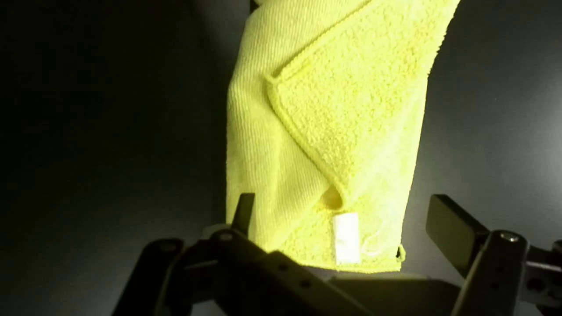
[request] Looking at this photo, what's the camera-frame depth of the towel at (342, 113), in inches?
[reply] 8.3 in
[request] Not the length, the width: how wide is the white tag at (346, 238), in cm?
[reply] 1.9 cm
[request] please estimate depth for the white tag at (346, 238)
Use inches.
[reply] 8.9 in
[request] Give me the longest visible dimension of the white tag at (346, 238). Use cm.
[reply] 3.8 cm
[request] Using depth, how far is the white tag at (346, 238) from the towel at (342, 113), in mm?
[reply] 87 mm
